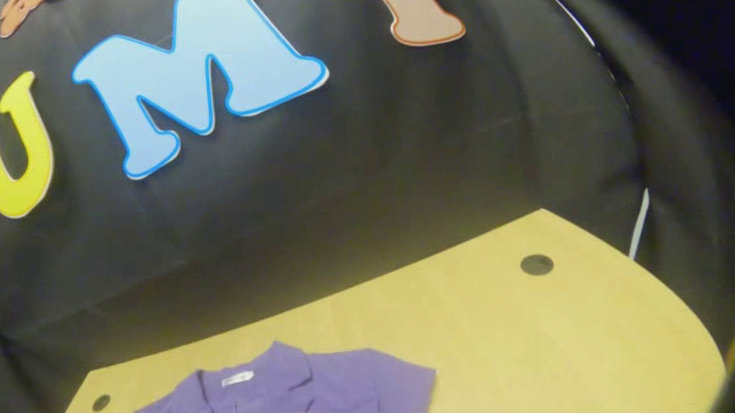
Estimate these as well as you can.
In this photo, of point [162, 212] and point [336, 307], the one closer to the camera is point [162, 212].
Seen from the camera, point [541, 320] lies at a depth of 14.1 inches.
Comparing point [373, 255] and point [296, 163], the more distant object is point [373, 255].
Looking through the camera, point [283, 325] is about 20.0 inches away.
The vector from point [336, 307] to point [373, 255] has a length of 4.7 inches.
